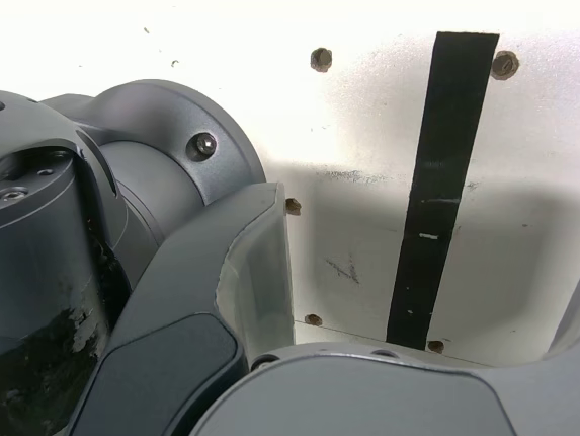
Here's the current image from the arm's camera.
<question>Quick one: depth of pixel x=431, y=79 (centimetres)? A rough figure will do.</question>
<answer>15 centimetres</answer>
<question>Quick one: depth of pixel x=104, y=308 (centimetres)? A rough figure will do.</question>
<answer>12 centimetres</answer>
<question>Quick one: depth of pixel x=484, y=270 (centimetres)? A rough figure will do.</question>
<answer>18 centimetres</answer>
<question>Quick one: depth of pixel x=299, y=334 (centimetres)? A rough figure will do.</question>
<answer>23 centimetres</answer>
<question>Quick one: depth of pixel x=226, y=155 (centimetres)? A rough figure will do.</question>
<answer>17 centimetres</answer>
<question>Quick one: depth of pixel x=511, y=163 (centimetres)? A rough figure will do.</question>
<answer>15 centimetres</answer>
